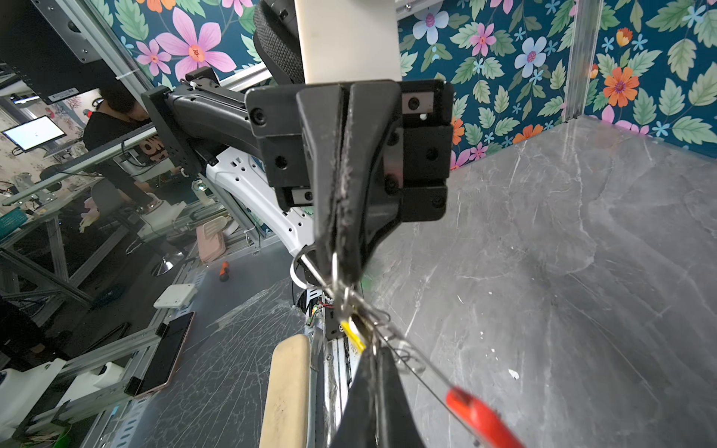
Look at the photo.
Work out how far the spot at (x=388, y=70) is from the camera's viewpoint. In mm, please. A rough figure will do. Write numbers in words.
one hundred twenty-six millimetres

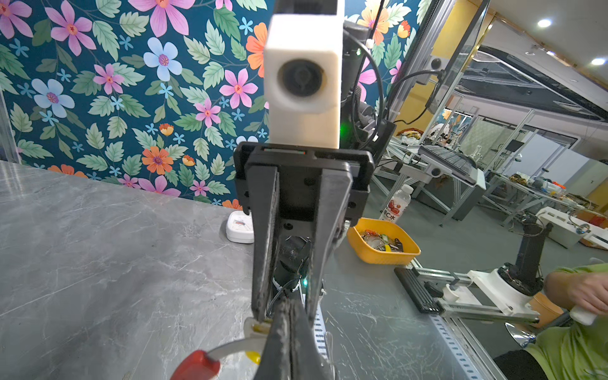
Work out how far the spot at (x=60, y=326) is from the camera's viewpoint. In mm, please. A rough figure will do. Write numbers in words.
three hundred twenty-five millimetres

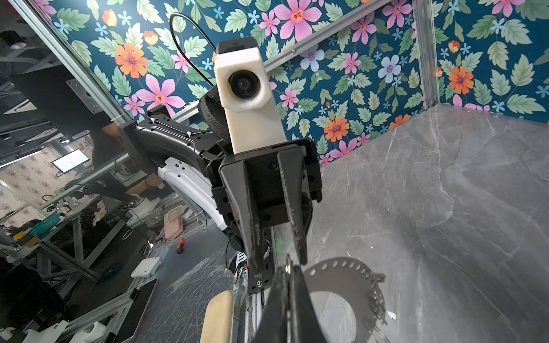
Work out how far the spot at (x=469, y=127) is from the camera's viewpoint. In mm, please. A rough figure will do. Write numbers in words.
five hundred fifty-two millimetres

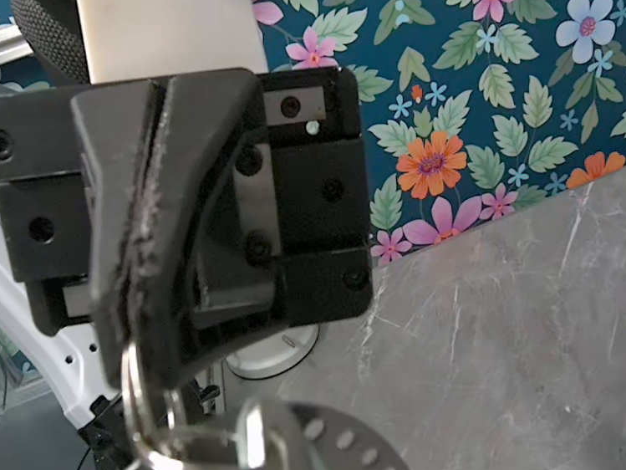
Work out how far the spot at (x=272, y=139) is from the camera's viewpoint. In mm, please. A rough figure will do. Write numbers in words.
one hundred sixty-seven millimetres

